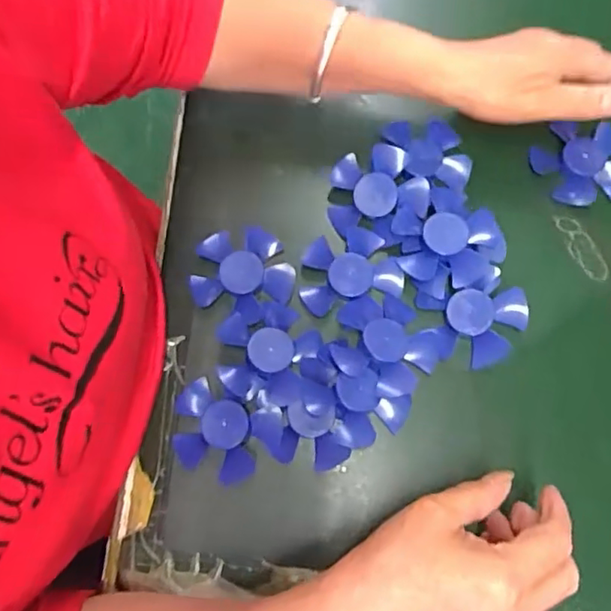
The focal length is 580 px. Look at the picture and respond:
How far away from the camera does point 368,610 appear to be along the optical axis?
277 mm

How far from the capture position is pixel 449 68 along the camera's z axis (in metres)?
0.37

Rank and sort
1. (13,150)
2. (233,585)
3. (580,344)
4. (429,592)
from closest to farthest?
(13,150) < (429,592) < (233,585) < (580,344)

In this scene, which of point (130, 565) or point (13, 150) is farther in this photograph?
point (130, 565)

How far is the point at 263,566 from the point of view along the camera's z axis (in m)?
0.36

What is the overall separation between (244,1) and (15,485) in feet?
1.03

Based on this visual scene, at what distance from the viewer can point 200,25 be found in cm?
36.7

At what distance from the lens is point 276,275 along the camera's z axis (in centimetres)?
41.1

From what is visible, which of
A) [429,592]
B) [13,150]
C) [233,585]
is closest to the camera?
[13,150]

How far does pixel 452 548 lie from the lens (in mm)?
281

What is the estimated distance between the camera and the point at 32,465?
0.29m

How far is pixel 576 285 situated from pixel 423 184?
13.0 centimetres

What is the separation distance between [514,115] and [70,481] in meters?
0.35

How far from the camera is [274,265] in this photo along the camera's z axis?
0.41 m

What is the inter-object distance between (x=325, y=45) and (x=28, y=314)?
9.73 inches

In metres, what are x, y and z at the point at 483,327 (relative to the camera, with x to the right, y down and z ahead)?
(0.119, 0.015, 0.389)

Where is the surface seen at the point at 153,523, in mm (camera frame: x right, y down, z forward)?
(-97, 140, 372)

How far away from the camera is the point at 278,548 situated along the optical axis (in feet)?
1.19

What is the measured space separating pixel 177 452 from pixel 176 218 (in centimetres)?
16.9

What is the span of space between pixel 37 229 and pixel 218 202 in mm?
192

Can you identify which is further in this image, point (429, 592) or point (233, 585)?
point (233, 585)

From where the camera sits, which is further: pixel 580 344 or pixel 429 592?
pixel 580 344

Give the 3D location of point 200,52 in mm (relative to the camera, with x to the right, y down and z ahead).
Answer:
(-68, -164, 376)
